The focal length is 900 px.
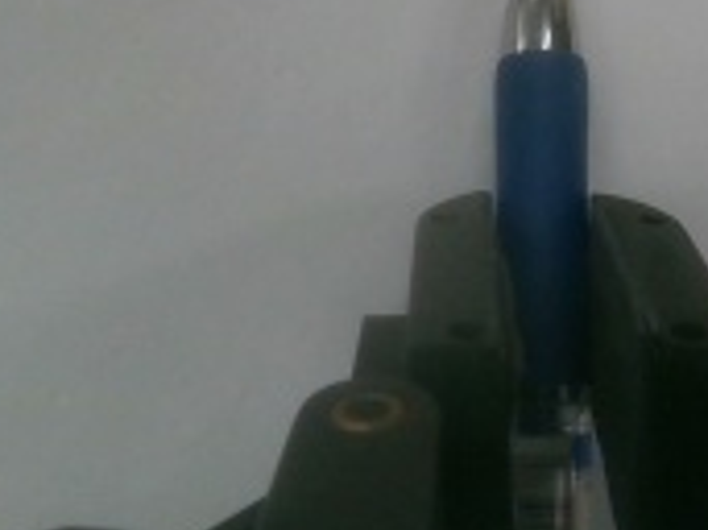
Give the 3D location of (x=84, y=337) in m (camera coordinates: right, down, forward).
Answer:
(-0.033, 0.009, 0.117)

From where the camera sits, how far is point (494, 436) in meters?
0.071

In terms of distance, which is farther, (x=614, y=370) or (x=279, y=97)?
(x=279, y=97)

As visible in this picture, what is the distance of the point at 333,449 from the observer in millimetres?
64

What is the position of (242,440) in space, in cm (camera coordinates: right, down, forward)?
(-1.3, 2.2, 11.4)

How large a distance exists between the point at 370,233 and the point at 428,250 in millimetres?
27

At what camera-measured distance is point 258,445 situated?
0.114 meters

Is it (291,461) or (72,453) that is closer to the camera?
(291,461)

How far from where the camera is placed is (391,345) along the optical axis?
0.085 metres

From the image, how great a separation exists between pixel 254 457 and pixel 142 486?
0.014m

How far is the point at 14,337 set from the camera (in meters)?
0.117

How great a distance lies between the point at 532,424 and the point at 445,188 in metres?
0.039

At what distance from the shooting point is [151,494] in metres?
0.115

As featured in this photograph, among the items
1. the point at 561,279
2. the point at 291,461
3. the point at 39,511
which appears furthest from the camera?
the point at 39,511

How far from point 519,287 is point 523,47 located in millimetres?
37

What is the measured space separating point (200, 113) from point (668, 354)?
72mm

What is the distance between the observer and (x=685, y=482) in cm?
7.1

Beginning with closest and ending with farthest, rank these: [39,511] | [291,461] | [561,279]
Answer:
1. [291,461]
2. [561,279]
3. [39,511]

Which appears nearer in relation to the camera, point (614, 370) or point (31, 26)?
point (614, 370)

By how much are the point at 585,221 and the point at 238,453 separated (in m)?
0.052

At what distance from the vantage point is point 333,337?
0.115 meters

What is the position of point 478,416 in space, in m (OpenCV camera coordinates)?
(0.010, 0.012, 0.071)

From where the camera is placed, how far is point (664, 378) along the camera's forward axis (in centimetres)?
6.9
